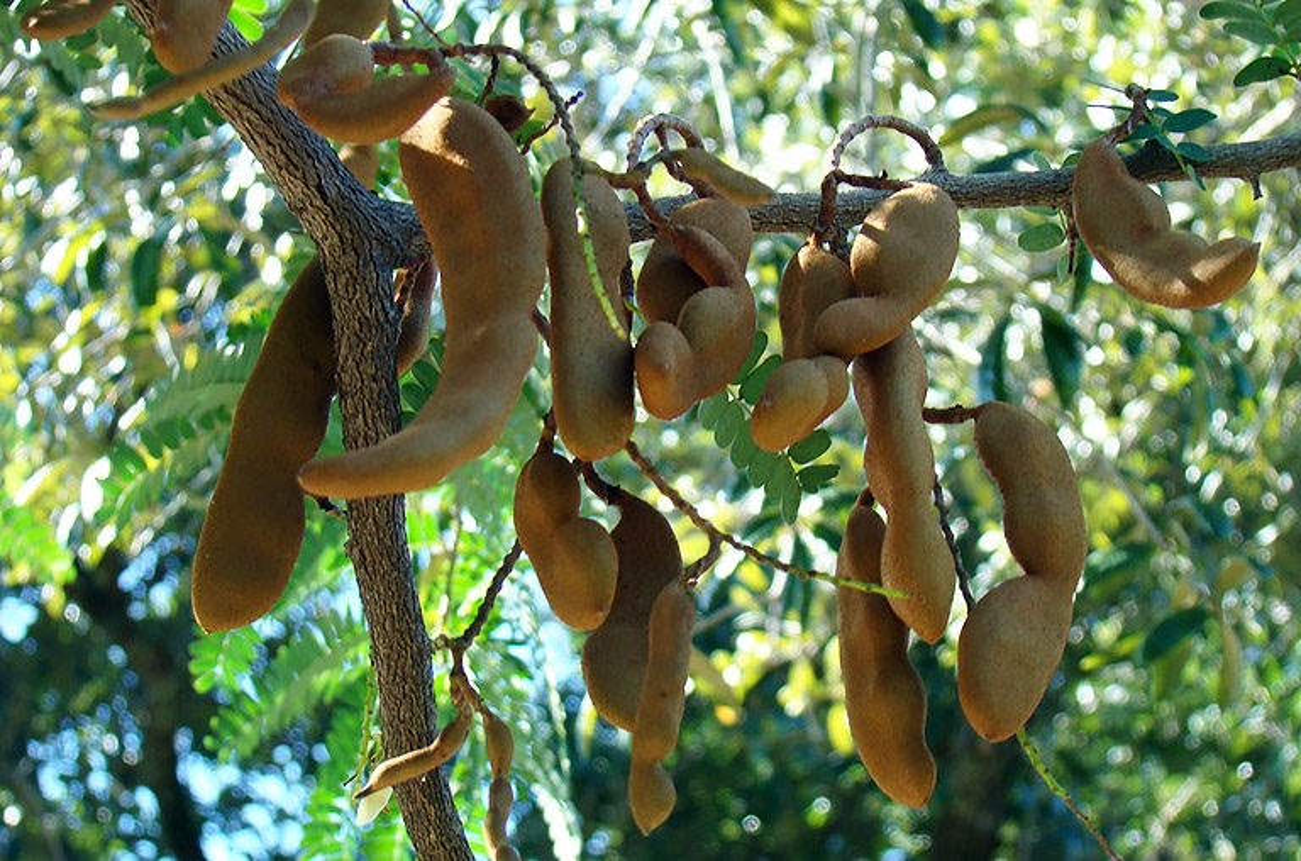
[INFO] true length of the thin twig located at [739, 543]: 9 cm.
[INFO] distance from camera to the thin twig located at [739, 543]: 61 cm.
